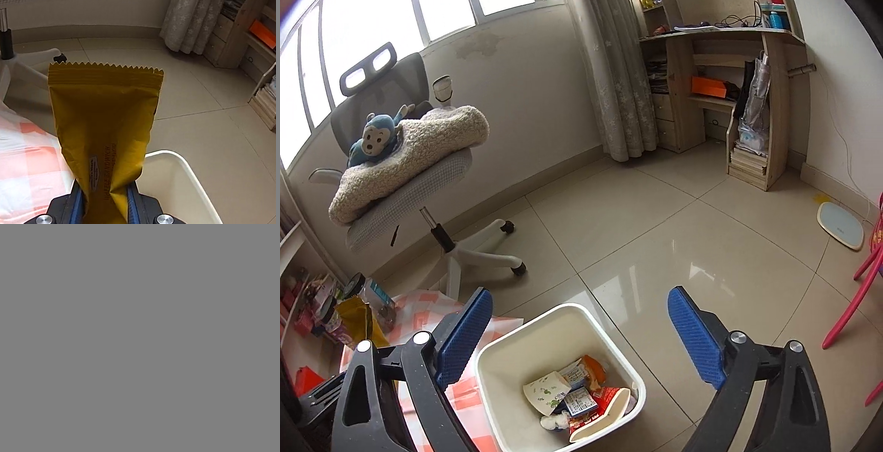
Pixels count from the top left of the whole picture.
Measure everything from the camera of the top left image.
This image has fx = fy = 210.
more remote of the white trash bin located at 179,169 and the spot at 269,119: the spot at 269,119
more remote of the yellow snack wrapper located at 106,122 and the spot at 33,66: the spot at 33,66
more remote of the spot at 126,191 and the spot at 122,20: the spot at 122,20
more remote of the spot at 252,85 and the spot at 174,17: the spot at 252,85
